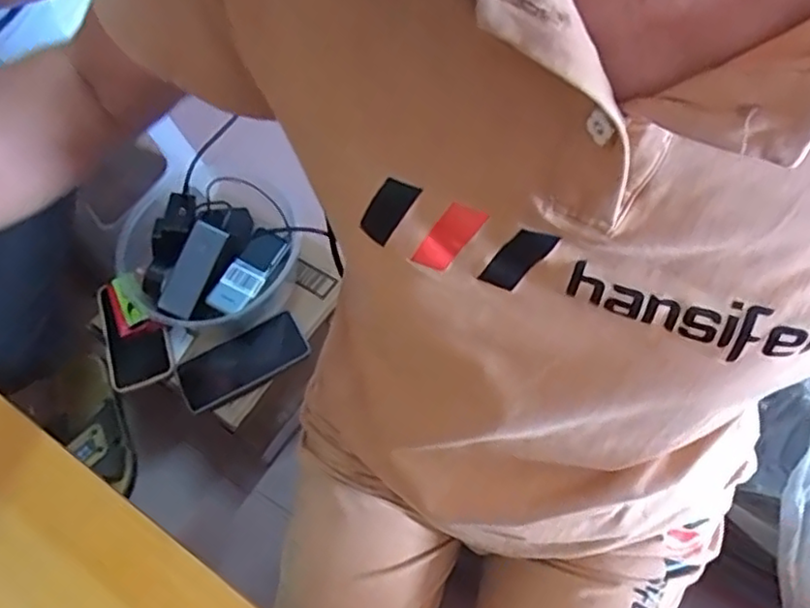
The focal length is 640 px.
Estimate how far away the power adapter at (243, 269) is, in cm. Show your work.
Edge pixels: (277, 233), (221, 312)
Real size parallel to the image plane ≈ 12.6 cm
Size in pixels = √((277 − 221)² + (312 − 233)²) = 97 px
Depth = focal length × real size / size in pixels = 640 × 12.6 / 97 = 83.1 cm
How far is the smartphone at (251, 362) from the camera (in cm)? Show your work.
Edge pixels: (182, 394), (300, 334)
Real size parallel to the image plane ≈ 17.0 cm
Size in pixels = √((300 − 182)² + (394 − 334)²) = 132 px
Depth = focal length × real size / size in pixels = 640 × 17.0 / 132 = 82.4 cm
